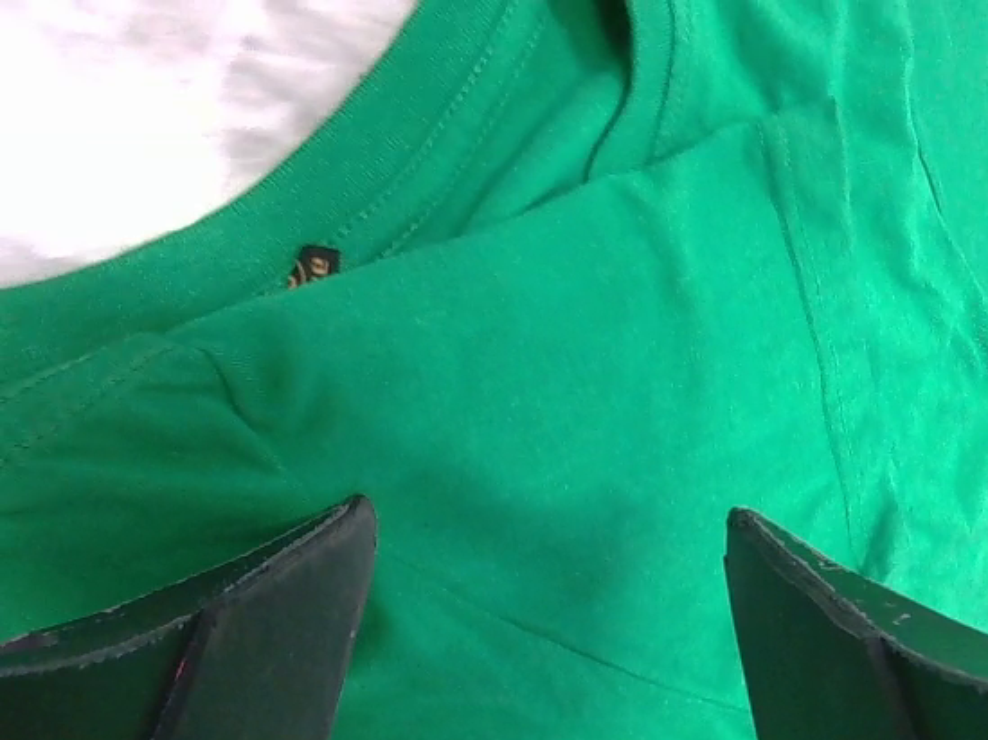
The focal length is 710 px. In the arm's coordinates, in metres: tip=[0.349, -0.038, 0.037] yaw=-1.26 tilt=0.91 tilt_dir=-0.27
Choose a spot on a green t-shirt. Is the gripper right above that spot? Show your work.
Green t-shirt: at (690, 260)
Where the gripper would land: (493, 497)
Offset right in the image ≈ 0.056 m
Offset up in the image ≈ 0.058 m
Image right, in the arm's axes = (cos(yaw), sin(yaw)) = (cos(-1.26), sin(-1.26)) = (0.306, -0.952)
Image up, in the arm's axes = (-sin(yaw), cos(yaw)) = (0.952, 0.306)
Move = offset right * image right + offset up * image up = 0.056 * (0.306, -0.952) + 0.058 * (0.952, 0.306) = (0.072, -0.036) m
Target = tip + move = (0.349, -0.038) + (0.072, -0.036) = (0.421, -0.074) m
Length of the move = sqrt(0.072^2 + (-0.036)^2) = 0.080 m
Lined up (within 0.02 m)? 0.080 >= 0.02, so no
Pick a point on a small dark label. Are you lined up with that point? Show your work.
Small dark label: at (317, 261)
Where the gripper would land: (493, 497)
Offset right in the image ≈ -0.038 m
Offset up in the image ≈ 0.052 m
Image right, in the arm's axes = (cos(yaw), sin(yaw)) = (cos(-1.26), sin(-1.26)) = (0.306, -0.952)
Image up, in the arm's axes = (-sin(yaw), cos(yaw)) = (0.952, 0.306)
Move = offset right * image right + offset up * image up = -0.038 * (0.306, -0.952) + 0.052 * (0.952, 0.306) = (0.038, 0.052) m
Target = tip + move = (0.349, -0.038) + (0.038, 0.052) = (0.387, 0.014) m
Length of the move = sqrt(0.038^2 + 0.052^2) = 0.064 m
Lined up (within 0.02 m)? 0.064 >= 0.02, so no
